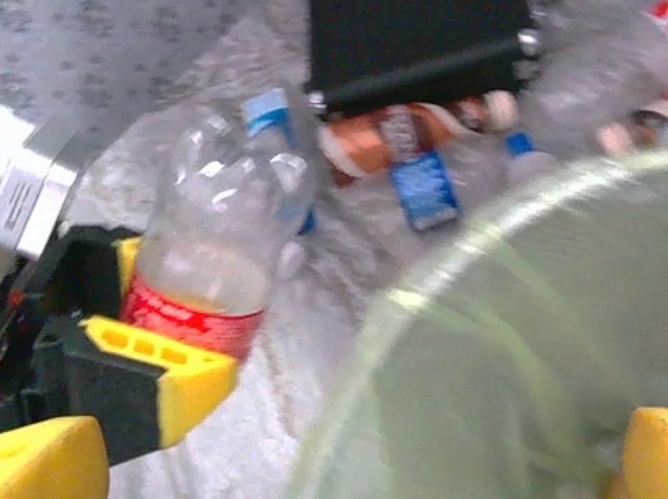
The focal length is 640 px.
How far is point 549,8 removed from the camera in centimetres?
58.6

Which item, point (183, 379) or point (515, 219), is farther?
point (183, 379)

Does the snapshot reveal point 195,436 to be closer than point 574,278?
No

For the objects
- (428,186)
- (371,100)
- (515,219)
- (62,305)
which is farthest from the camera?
(371,100)

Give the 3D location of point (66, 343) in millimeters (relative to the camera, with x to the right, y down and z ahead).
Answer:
(-98, 34, 240)

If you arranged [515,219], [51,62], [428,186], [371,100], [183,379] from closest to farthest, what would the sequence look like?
[515,219]
[183,379]
[428,186]
[371,100]
[51,62]

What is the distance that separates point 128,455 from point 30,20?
0.561m

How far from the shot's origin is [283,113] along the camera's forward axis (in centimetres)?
57.9

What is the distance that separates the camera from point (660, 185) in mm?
190

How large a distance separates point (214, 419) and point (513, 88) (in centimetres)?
37.4

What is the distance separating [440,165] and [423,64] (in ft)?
0.326

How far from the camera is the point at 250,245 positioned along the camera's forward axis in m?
0.262

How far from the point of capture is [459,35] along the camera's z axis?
1.731 ft

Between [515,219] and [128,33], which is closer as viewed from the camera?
[515,219]

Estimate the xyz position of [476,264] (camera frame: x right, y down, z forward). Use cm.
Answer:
(4.5, 0.5, 20.1)

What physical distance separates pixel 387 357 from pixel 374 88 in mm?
383

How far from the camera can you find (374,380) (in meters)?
0.198

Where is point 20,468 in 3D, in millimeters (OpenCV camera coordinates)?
(-36, 25, 77)

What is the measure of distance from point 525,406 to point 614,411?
10.7 centimetres

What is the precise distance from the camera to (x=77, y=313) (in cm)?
31.3

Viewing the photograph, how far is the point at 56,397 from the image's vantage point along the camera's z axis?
0.804 ft

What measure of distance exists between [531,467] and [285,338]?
0.826ft

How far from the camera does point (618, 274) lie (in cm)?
22.3
